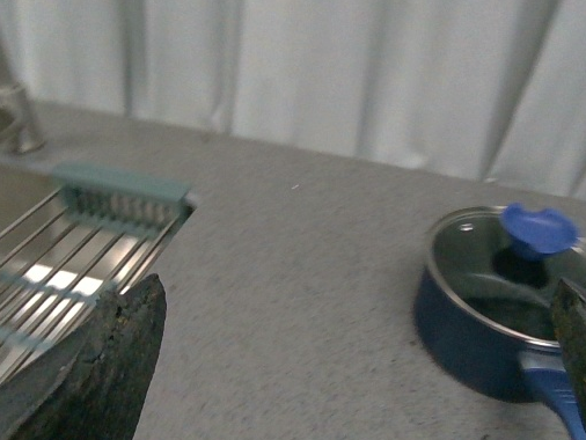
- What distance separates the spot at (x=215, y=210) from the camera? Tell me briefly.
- I'd estimate 59.0 centimetres.
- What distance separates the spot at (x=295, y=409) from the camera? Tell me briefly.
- I'd estimate 37.4 centimetres.
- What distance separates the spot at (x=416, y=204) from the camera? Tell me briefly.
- I'd estimate 61.9 centimetres.
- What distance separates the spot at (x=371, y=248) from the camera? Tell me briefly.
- I'd estimate 54.1 centimetres.
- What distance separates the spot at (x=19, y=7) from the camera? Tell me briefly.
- I'd estimate 71.9 centimetres.
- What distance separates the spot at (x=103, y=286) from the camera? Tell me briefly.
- I'd estimate 55.1 centimetres.
